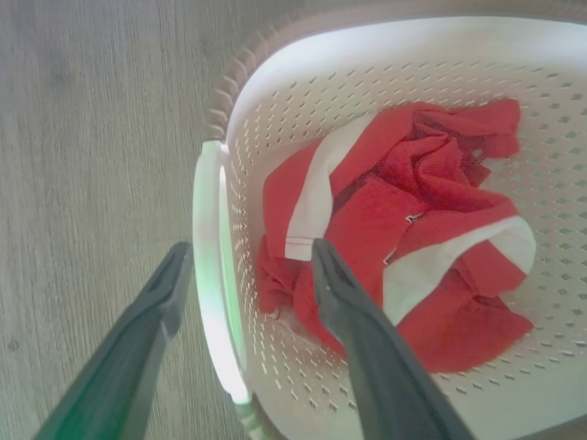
1. Measure the straight-line distance from point (568, 227) to point (498, 400). [meters] Tell me briefly.
Just about 0.159 m.
2. Measure the straight-line distance from point (389, 188) to point (356, 104). [meters] Tell me briefly.
Just about 0.068 m.
3. Measure the straight-line distance from point (178, 94) to point (142, 129). [meters] Tell me briefly.
Just about 0.048 m.
